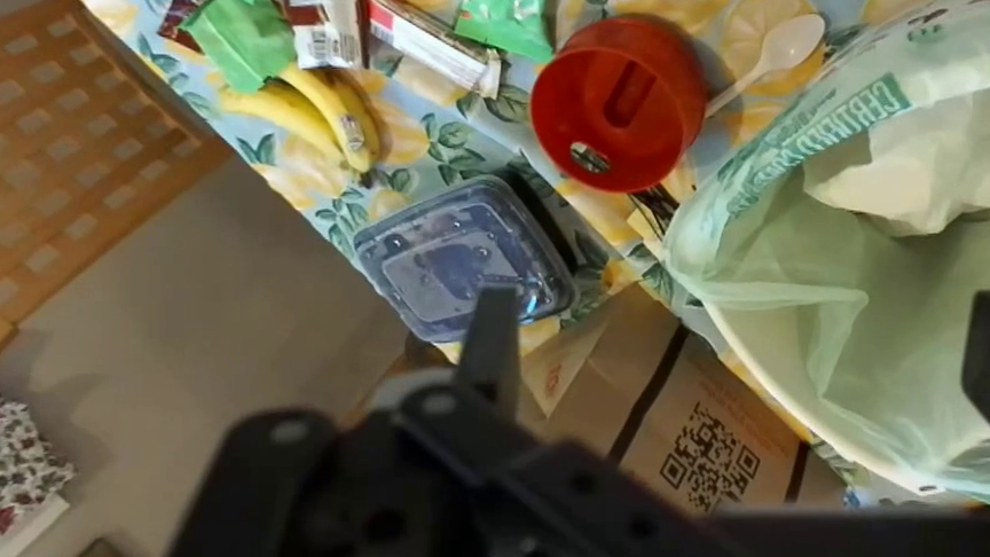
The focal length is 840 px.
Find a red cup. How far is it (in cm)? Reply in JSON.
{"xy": [621, 103], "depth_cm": 67.0}
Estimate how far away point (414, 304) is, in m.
0.835
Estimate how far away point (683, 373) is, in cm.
74.2
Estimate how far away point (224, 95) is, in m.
0.842
